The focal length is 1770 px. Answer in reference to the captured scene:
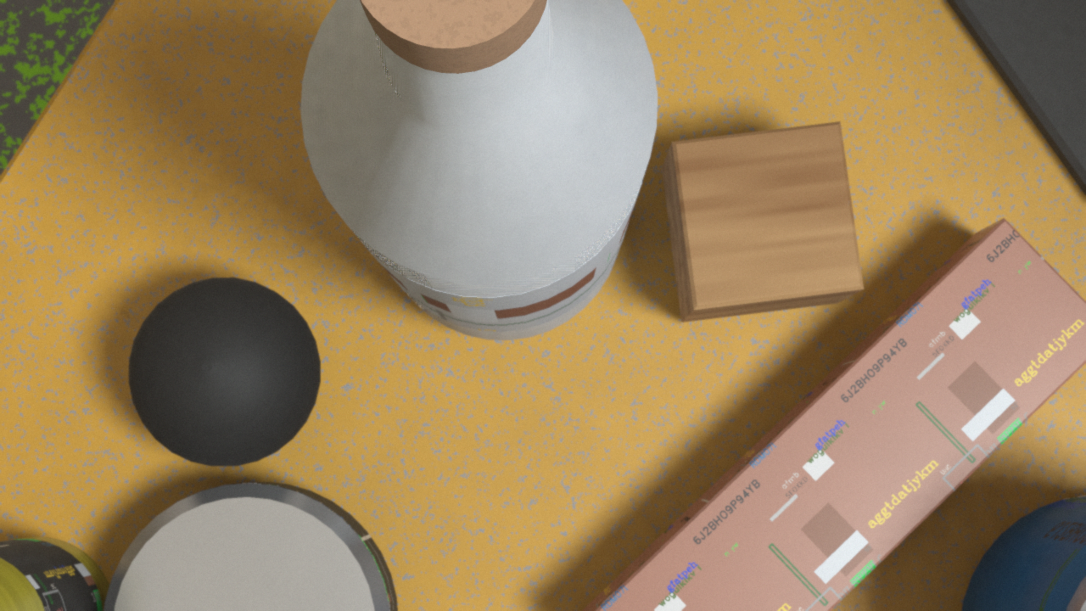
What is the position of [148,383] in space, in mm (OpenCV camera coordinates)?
(-113, 23, 507)

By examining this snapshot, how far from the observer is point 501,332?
0.521m

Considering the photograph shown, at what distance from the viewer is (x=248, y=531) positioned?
1.699 feet

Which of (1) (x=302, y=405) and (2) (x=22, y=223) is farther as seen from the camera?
(2) (x=22, y=223)

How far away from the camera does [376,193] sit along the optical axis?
0.354m

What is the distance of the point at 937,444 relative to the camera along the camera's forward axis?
51.7 cm

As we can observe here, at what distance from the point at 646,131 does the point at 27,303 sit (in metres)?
0.267

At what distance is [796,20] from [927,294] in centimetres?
10.4

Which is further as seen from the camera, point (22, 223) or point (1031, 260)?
point (22, 223)

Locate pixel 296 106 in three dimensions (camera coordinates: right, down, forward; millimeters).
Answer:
(-79, -64, 564)

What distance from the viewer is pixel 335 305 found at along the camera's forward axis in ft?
1.833

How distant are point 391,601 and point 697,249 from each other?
13.9 centimetres

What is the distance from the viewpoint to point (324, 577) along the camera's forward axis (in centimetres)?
51.7

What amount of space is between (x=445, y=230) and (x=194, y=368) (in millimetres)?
169

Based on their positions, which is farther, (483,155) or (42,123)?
(42,123)

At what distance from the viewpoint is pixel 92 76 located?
56.5cm

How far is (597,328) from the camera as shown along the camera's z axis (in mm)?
558
